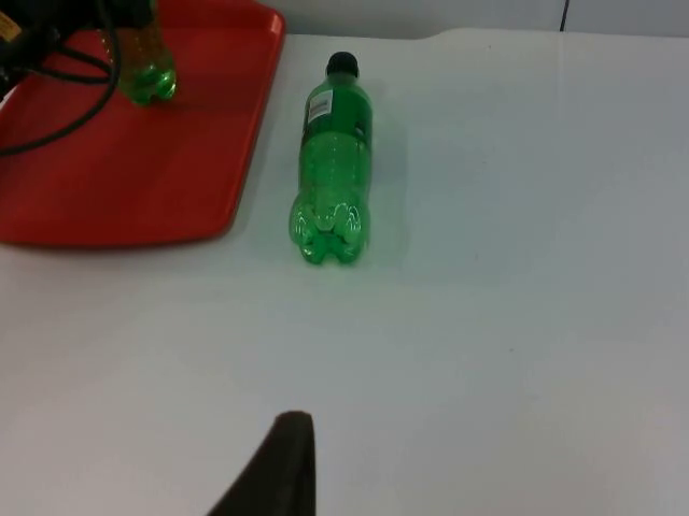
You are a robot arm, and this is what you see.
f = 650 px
the bottle at column 328, row 217 est. width = 0.057 m.
camera range to the black cap at column 342, row 63 = 0.613 m.
deeper object, the bottle at column 328, row 217 vs the tray at column 144, row 176 = The tray.
